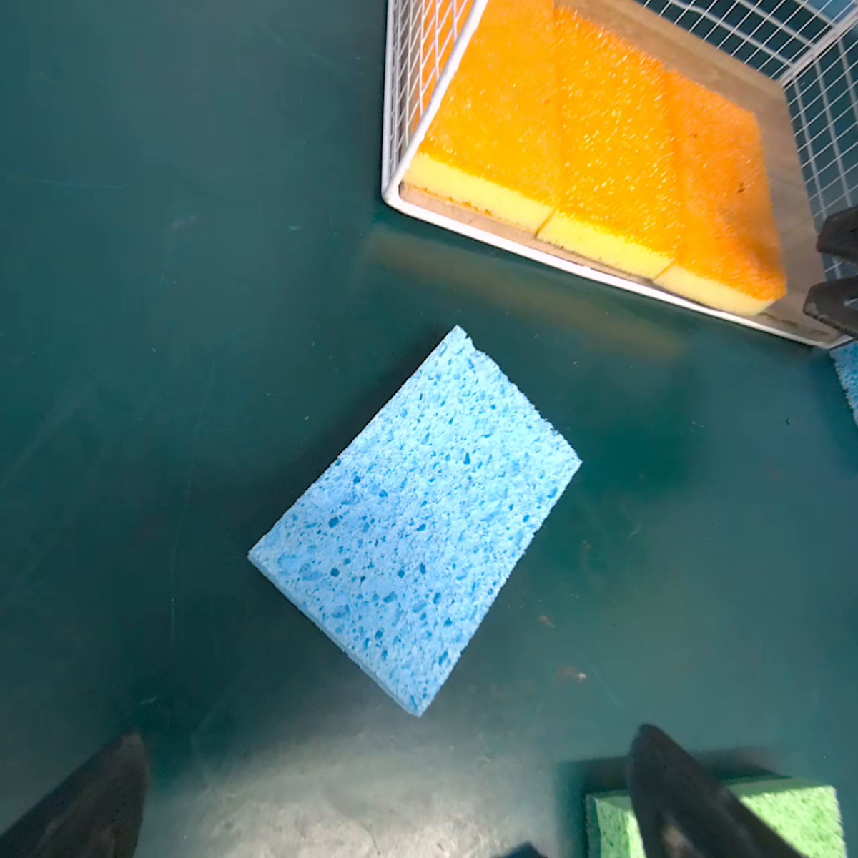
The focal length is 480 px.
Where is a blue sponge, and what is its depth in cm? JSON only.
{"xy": [398, 543], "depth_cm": 16.7}
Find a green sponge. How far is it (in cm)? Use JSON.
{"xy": [799, 806], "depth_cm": 19.6}
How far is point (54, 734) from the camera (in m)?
0.14
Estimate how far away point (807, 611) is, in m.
0.25
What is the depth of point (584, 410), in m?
0.23
